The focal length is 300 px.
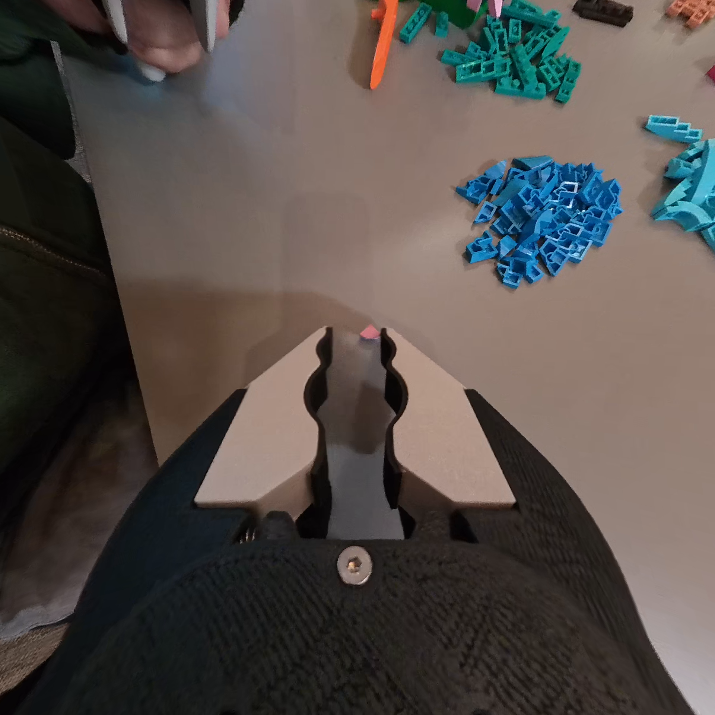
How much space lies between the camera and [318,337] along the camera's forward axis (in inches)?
4.83

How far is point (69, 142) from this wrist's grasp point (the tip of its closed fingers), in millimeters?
276

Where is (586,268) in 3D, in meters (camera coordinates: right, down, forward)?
(0.131, -0.051, 0.172)

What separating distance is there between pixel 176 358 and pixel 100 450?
0.480 ft

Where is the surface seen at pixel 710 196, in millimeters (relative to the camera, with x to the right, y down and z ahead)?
(207, -95, 176)

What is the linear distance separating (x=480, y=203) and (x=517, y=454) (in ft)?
0.525

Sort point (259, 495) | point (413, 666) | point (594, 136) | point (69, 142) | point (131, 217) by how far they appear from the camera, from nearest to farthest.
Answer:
point (413, 666)
point (259, 495)
point (131, 217)
point (594, 136)
point (69, 142)

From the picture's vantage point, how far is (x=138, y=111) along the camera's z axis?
0.597 ft

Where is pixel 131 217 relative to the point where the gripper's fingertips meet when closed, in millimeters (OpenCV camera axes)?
(-126, -64, 14)

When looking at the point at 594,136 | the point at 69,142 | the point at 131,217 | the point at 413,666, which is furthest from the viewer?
the point at 69,142

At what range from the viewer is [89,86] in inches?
7.24

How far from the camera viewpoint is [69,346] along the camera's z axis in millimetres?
183

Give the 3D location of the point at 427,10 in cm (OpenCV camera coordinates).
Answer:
(4.7, -23.5, 20.4)

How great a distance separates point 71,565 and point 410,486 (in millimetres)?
288

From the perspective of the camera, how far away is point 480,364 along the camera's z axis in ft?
0.519

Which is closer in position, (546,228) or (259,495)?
(259,495)

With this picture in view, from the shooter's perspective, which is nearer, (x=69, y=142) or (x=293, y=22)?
(x=293, y=22)

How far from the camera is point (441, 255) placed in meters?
0.171

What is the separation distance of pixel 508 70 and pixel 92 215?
29.8cm

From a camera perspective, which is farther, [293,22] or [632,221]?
[293,22]

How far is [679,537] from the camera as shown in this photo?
0.471 feet

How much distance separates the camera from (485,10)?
0.668 ft

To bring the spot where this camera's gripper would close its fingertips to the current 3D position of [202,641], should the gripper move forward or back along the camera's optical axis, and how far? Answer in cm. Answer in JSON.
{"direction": "back", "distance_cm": 11.1}

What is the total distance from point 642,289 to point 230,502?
0.749ft

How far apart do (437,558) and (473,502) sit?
1.7 cm

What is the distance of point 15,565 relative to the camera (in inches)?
8.09

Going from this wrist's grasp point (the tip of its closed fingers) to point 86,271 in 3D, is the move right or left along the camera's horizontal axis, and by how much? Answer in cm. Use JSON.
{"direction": "left", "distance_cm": 17.7}
